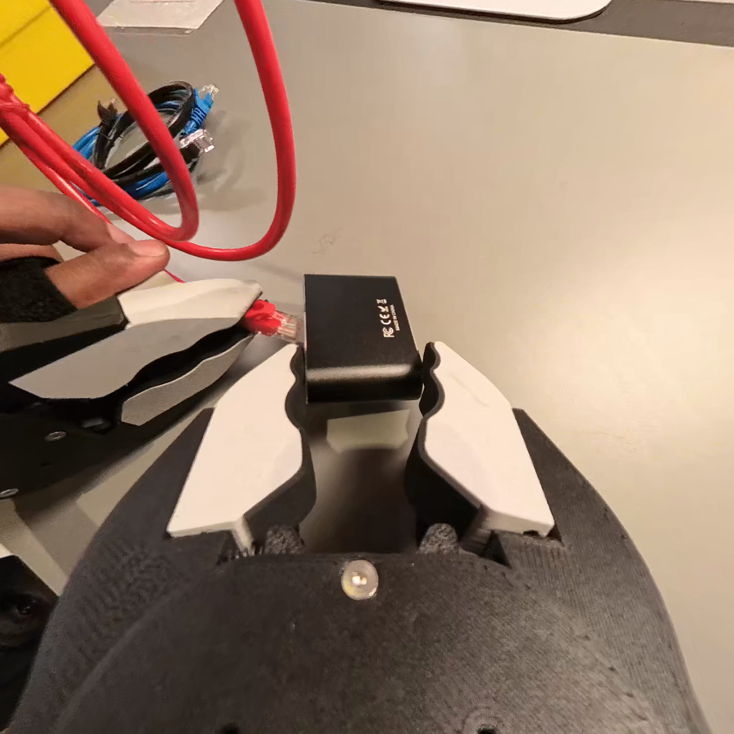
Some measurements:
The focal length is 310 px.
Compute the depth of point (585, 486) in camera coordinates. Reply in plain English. From the viewpoint of this photo, point (585, 486) is 2.7 in away.
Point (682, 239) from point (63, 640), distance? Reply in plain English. The direct distance between point (682, 239) and point (63, 640) works out to 10.6 in.
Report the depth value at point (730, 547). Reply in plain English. The distance between the camera and point (730, 547) comes out to 4.7 in.
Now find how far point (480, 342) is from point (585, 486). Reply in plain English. The distance separating point (585, 486) and point (480, 342) is roughly 4.2 in.
